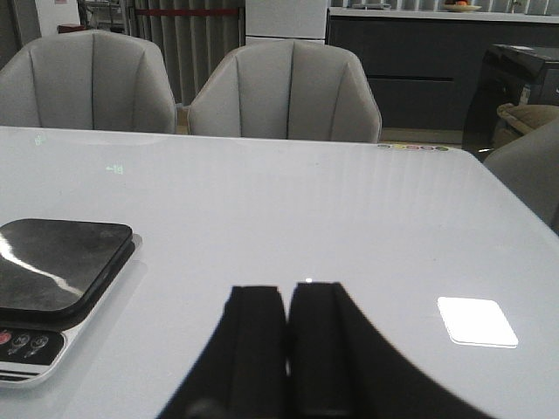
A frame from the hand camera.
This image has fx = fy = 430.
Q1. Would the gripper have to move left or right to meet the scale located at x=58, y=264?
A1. It's left for the scale located at x=58, y=264.

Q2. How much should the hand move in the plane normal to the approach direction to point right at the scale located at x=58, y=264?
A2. You'd move 200 mm left and 120 mm down.

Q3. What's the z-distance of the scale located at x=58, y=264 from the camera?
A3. The scale located at x=58, y=264 sits about 389 mm away.

